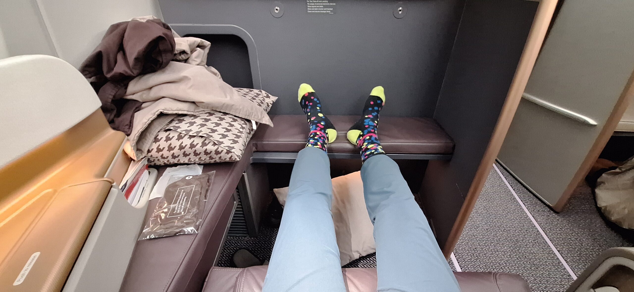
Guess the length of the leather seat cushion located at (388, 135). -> Around 709 millimeters, longest side.
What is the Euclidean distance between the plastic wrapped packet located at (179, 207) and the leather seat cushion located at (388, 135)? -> The distance is about 724 millimeters.
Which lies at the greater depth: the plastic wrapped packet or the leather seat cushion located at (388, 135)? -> That would be the leather seat cushion.
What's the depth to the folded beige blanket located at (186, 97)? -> I'd estimate 836 millimeters.
